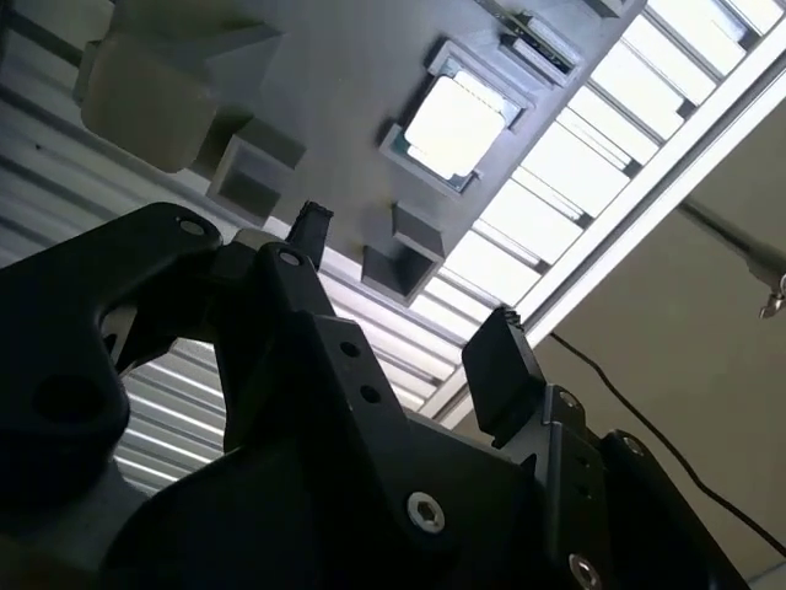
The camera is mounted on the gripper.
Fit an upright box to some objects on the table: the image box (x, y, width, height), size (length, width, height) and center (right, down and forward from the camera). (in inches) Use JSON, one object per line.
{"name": "gray plastic bracket", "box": [361, 203, 85, 102], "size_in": [1.7, 1.3, 1.7], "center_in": [0.2, -1.1, 11.3]}
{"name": "gray plastic bracket", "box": [208, 119, 98, 105], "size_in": [1.6, 1.4, 1.6], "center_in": [-2.8, -2.6, 10.2]}

